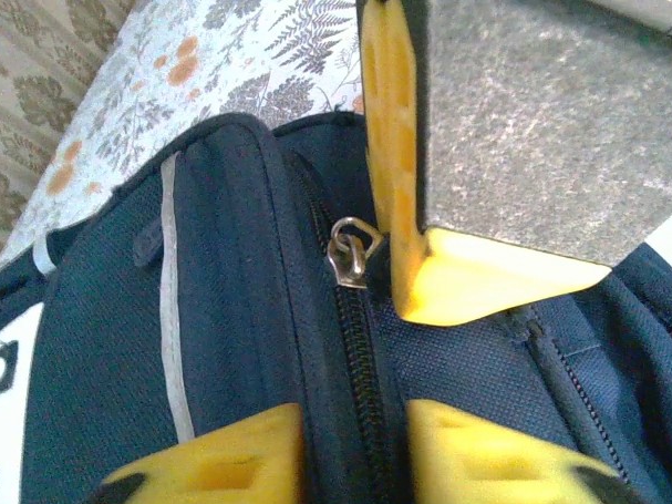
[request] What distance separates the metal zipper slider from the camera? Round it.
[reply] 10 centimeters
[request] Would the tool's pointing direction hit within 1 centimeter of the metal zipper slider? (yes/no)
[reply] No
